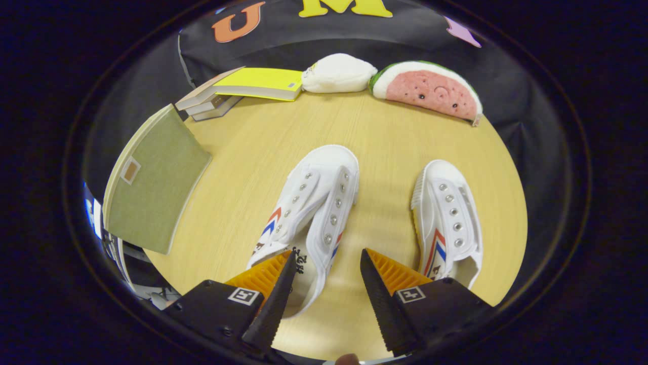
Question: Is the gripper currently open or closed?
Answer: The gripper is open, with its two jaws apart.

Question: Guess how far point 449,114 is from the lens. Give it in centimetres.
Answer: around 29.3 cm

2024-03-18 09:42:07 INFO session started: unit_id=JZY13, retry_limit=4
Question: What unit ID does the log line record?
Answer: The unit ID is JZY13.

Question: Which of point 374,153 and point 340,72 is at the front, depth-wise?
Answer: point 374,153

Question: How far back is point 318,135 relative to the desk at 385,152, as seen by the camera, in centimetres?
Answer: around 4.2 cm

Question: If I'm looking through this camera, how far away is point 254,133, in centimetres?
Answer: around 32.1 cm

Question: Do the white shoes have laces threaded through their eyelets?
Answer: No, the eyelets of the white shoes are empty.

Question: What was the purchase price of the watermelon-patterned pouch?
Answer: The photo cannot show that.

